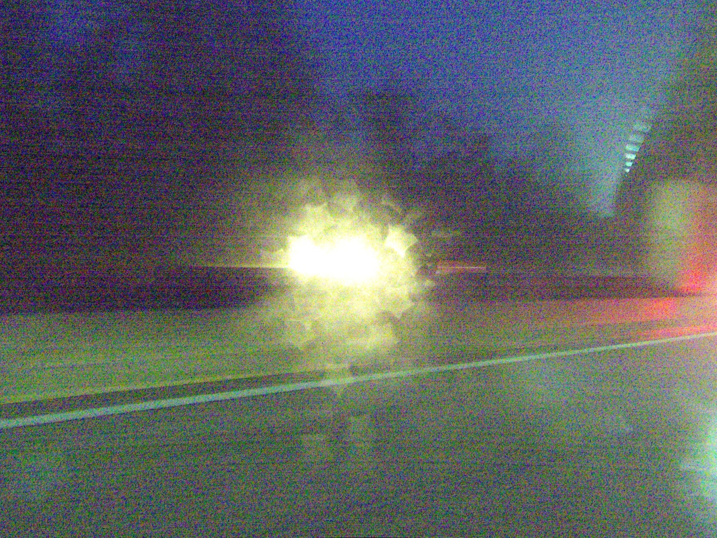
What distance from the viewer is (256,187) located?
41.0m

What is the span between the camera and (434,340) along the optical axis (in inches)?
315

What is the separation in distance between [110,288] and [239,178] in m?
32.4

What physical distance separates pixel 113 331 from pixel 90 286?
6.87ft

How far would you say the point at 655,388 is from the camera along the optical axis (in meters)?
5.53

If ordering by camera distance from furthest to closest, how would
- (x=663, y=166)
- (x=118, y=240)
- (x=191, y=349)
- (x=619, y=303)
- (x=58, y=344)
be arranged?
(x=118, y=240), (x=663, y=166), (x=619, y=303), (x=191, y=349), (x=58, y=344)

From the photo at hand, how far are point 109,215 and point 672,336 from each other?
170 ft

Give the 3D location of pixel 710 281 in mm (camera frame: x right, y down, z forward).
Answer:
(12764, 432, 15703)

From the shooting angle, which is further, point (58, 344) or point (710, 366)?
point (710, 366)

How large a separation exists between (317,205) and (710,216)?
46.1 metres

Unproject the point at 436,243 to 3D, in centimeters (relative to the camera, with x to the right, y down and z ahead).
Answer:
(339, -108, 1904)

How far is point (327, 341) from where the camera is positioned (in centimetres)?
698

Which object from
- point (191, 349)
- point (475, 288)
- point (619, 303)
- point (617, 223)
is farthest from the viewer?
point (617, 223)

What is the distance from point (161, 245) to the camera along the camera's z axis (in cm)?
3287

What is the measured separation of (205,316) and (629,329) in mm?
10544

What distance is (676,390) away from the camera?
550 centimetres

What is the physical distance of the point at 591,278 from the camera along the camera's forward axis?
44.8ft

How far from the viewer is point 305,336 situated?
6839 mm

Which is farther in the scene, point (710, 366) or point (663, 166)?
point (663, 166)

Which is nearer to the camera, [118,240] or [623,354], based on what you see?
[623,354]

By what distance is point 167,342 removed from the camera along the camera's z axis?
584cm

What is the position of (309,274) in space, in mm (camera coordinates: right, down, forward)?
(-1021, 114, 9245)

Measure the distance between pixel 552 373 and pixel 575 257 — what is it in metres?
47.2
